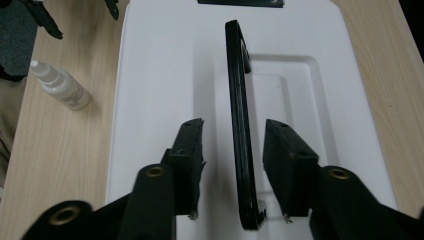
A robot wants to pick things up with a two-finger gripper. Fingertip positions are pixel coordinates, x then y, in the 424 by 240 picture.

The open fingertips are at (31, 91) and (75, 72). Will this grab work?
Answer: Yes

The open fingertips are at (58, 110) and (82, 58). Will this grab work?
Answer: No

